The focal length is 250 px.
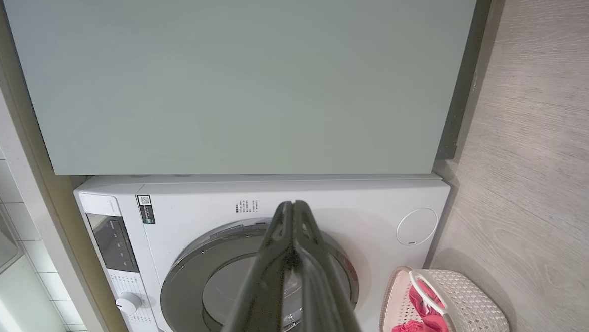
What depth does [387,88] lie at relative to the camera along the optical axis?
0.508 m

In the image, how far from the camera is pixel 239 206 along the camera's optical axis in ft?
1.733

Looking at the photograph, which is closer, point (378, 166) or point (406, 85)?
point (406, 85)

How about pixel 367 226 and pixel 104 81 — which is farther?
pixel 367 226

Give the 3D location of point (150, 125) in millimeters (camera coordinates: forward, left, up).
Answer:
(462, 269, 76)

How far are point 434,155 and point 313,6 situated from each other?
0.406 meters

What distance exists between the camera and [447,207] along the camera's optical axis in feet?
2.125

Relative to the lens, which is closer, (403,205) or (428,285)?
(428,285)

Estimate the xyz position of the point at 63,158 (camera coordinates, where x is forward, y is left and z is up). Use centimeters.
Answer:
(45.7, 44.4, 1.6)

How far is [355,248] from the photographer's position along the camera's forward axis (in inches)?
24.16

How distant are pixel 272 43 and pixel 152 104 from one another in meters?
0.242

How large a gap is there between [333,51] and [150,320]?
31.54 inches

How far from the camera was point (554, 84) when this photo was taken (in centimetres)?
41.5

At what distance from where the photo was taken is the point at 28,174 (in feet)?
1.447

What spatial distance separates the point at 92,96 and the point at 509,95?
0.792 metres

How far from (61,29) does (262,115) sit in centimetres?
35.1

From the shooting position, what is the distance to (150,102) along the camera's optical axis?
1.481 ft

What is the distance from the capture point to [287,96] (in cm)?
48.5

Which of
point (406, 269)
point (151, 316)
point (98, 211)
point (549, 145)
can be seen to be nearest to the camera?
point (549, 145)

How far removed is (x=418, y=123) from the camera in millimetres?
542

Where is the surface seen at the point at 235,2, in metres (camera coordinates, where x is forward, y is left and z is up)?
(0.426, 0.098, 0.270)

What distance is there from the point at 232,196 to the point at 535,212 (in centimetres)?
57.8

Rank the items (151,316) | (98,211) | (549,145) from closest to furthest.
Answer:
1. (549,145)
2. (98,211)
3. (151,316)
